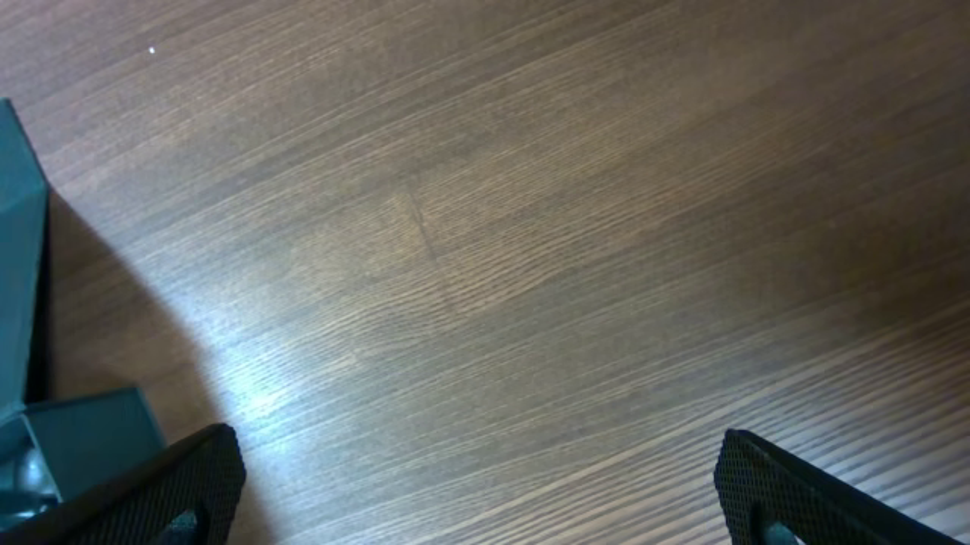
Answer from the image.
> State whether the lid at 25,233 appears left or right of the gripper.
Left
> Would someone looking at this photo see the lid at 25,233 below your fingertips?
No
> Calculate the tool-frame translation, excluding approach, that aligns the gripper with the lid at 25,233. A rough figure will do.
Left 32 centimetres; down 5 centimetres
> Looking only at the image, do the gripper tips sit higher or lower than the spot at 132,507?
Higher
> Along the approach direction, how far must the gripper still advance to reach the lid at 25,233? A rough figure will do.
Around 25 centimetres
